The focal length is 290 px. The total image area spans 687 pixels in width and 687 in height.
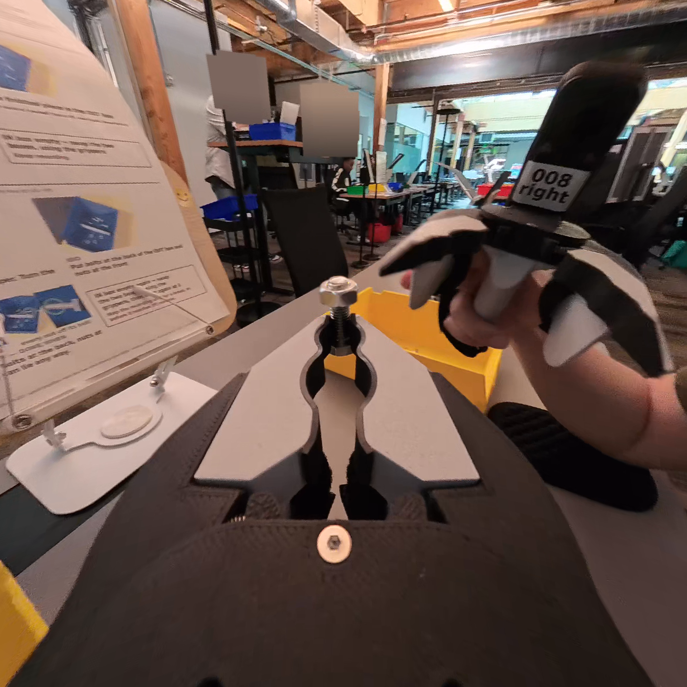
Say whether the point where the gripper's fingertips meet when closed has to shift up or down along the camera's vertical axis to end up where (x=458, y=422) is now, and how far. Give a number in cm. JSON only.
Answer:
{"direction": "down", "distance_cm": 3.6}

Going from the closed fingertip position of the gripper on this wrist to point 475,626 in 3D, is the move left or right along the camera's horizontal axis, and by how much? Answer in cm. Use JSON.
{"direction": "right", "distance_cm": 2.0}

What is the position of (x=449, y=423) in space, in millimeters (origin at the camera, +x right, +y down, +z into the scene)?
(28, 21, 77)

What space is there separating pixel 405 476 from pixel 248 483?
0.035m

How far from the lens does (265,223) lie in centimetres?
260.5

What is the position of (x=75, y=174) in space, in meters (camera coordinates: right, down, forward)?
(-0.271, -0.171, 0.292)

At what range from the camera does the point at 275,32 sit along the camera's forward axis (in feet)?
14.718

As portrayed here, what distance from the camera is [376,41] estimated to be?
486.6cm

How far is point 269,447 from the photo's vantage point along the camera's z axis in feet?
0.233

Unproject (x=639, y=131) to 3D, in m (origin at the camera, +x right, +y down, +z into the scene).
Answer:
(1.336, -0.959, 1.302)

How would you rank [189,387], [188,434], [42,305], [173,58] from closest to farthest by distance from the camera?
1. [188,434]
2. [42,305]
3. [189,387]
4. [173,58]

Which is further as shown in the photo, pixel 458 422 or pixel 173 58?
pixel 173 58

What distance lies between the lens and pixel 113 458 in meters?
0.368

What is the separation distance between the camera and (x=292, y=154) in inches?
87.98

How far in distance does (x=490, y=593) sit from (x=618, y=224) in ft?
7.536

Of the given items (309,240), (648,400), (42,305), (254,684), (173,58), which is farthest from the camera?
(173,58)

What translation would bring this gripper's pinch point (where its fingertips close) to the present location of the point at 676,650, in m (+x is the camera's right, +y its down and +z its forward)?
(0.266, 0.260, 0.077)

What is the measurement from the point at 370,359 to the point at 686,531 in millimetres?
456

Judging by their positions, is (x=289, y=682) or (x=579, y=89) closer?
(x=289, y=682)

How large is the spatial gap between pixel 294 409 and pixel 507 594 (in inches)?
2.28

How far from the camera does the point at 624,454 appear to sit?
1.104ft

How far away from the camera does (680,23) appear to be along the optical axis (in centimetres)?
371.8

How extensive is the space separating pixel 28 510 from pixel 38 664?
428mm

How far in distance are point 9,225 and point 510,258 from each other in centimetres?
41.6

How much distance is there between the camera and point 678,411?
11.78 inches

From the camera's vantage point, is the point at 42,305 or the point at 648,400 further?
the point at 648,400

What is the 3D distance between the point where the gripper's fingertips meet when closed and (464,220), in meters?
0.113
